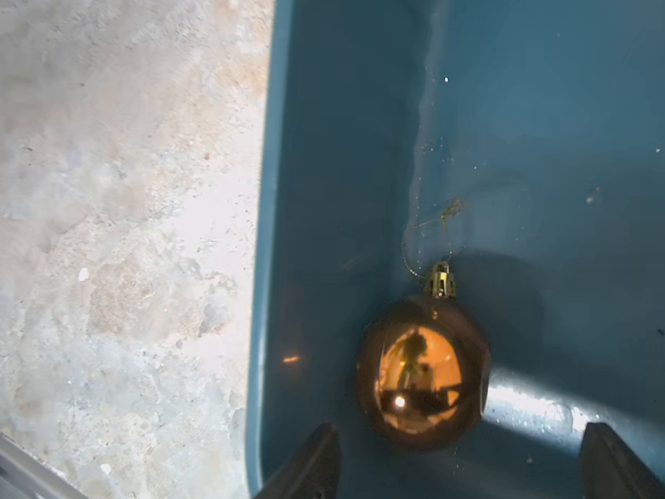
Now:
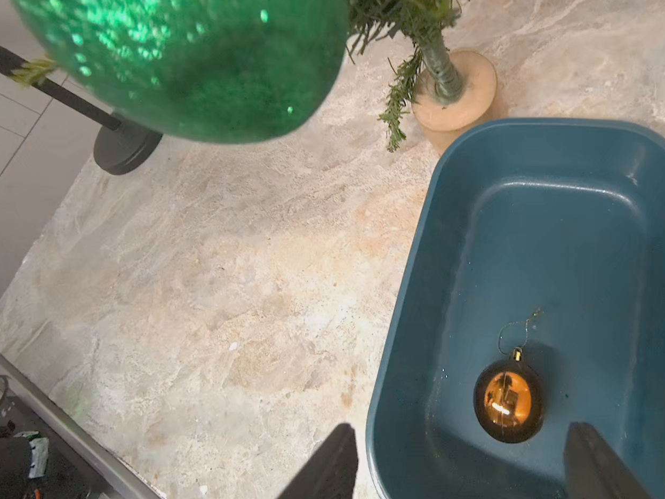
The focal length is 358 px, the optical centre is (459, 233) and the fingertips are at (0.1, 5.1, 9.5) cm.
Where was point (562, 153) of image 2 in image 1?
out of view
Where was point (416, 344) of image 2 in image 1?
[342, 257]
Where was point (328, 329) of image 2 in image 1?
[213, 236]
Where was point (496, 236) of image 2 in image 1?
[488, 15]
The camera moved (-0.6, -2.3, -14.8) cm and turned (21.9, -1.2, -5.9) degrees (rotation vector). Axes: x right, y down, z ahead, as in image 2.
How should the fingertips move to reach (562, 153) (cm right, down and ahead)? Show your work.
In image 1: out of view, so can't triangulate
Depth by eye ≈ 26.3 cm
Right of the camera ≈ 7.6 cm
Down from the camera ≈ -5.5 cm
From the fingertips = (right, down, depth) - fingertips = (7.6, -5.5, 26.3) - (0.1, 5.1, 9.5) = (7.5, -10.6, 16.8) cm
Between the fingers? no
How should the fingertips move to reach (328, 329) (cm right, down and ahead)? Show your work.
In image 1: (213, 236)
Lens distortion: small
With the camera's turn undone = (213, 236) rotated by (-21.9, 1.2, 5.9) degrees = (202, 351)
Parallax in x = 202 - 328 = -126 px
Pixels from centre = 202 - 459 = -257 px
Depth = (focal length × move right - pixels from centre × move ahead) / parallax = (358 × (-0.6) - (-257) × (-14.8)) / (-126) = (-214.8 - 3803.6) / (-126) = -4018.4 / (-126) = 31.9 cm
Right of the camera ≈ -11.7 cm
Down from the camera ≈ 7.9 cm
From the fingertips = (right, down, depth) - fingertips = (-11.7, 7.9, 31.9) - (0.1, 5.1, 9.5) = (-11.8, 2.8, 22.4) cm
Between the fingers? no
